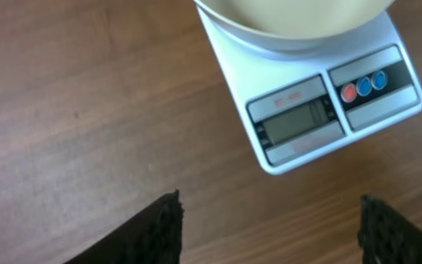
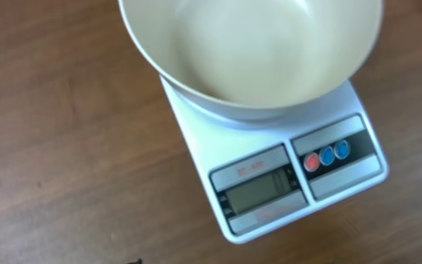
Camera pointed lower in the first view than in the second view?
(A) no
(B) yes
B
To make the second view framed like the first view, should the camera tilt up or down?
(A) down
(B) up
A
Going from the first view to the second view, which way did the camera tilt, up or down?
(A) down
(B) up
B
